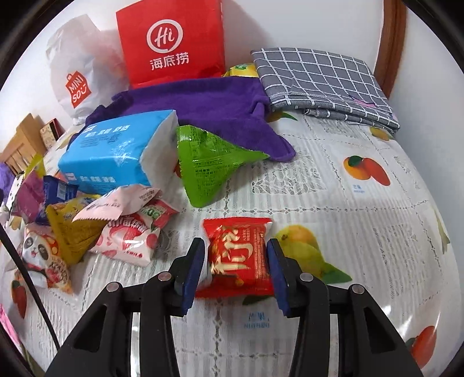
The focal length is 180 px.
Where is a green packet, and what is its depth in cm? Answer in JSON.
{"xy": [209, 165], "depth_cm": 14.2}
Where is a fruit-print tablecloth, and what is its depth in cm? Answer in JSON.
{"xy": [362, 232], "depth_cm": 13.7}
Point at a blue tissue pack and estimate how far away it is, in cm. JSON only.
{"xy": [115, 151], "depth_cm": 13.0}
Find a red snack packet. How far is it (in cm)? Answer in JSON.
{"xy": [238, 257], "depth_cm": 9.7}
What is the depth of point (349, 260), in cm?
12.2
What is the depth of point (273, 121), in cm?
25.0
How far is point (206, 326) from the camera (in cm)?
9.7
